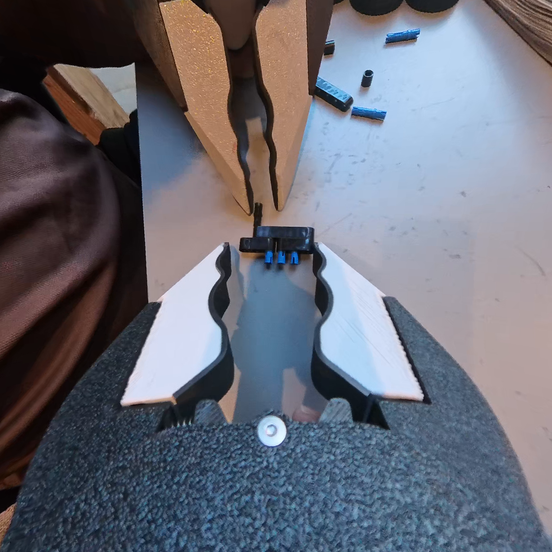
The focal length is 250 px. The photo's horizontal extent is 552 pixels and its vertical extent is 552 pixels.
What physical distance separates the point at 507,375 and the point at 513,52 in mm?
226

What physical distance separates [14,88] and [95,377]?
1.420 ft

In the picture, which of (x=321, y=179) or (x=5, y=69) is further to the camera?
(x=5, y=69)

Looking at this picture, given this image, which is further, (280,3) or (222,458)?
(280,3)

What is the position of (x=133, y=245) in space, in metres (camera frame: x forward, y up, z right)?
(0.235, 0.029, -0.136)

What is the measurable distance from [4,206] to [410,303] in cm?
25.2

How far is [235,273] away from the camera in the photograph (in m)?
0.16

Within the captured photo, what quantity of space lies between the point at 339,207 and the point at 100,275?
18.3 centimetres

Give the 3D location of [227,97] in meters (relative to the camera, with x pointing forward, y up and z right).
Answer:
(0.125, 0.092, -0.025)

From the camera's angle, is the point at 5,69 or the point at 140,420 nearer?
the point at 140,420

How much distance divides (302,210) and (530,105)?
17.0 cm

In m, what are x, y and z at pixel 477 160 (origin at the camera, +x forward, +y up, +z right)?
(0.162, 0.076, 0.131)

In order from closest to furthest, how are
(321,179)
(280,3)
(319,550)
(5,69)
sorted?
(319,550), (280,3), (321,179), (5,69)

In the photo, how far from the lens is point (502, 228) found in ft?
0.49

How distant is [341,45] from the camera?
0.20 metres

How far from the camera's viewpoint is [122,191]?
0.25m

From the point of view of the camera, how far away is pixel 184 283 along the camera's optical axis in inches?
3.99

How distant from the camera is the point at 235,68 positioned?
0.16 m

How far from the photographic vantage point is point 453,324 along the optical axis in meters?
0.14

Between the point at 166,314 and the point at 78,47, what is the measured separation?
276mm

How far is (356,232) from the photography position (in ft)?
0.52

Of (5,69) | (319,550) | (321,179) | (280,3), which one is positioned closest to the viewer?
(319,550)

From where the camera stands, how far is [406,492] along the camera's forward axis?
4.5 centimetres
